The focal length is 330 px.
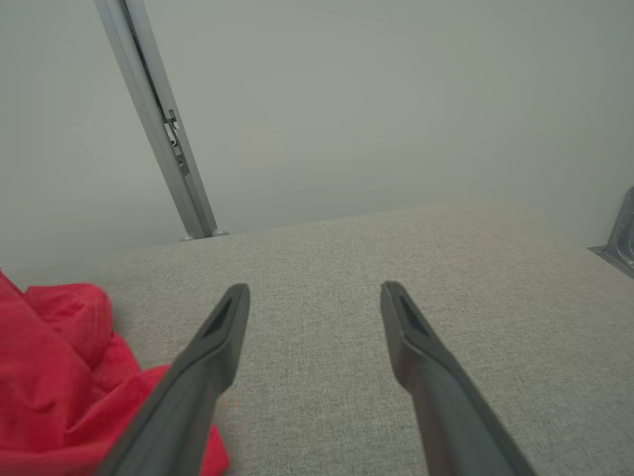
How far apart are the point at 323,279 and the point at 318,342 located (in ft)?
0.279

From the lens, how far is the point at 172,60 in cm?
59.8

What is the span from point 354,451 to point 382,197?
0.611 metres

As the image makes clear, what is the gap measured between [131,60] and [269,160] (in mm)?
294

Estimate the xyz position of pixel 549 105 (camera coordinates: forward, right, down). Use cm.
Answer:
(65.2, 45.0, -25.7)

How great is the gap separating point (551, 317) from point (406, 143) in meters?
0.499

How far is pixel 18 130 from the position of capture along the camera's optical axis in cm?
62.5

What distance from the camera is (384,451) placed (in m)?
0.178

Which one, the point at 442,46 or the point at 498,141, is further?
the point at 498,141

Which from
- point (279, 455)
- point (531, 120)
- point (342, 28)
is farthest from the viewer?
point (531, 120)

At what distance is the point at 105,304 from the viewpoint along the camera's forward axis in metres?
0.279

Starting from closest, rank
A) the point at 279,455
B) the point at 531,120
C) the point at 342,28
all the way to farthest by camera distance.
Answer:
1. the point at 279,455
2. the point at 342,28
3. the point at 531,120

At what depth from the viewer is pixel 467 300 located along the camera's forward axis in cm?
27.8

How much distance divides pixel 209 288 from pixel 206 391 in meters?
0.276

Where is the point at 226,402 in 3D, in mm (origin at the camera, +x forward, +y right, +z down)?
(209, -61, 111)

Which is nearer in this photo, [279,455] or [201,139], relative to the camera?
[279,455]

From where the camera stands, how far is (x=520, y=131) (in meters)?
0.676

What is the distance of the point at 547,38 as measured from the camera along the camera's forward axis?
0.598m

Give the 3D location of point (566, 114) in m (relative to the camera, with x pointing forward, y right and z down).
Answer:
(0.661, 0.494, -0.244)

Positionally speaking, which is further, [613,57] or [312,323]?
[613,57]

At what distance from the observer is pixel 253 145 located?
675 mm

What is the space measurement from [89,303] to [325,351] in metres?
0.202

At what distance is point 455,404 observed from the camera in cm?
6.4
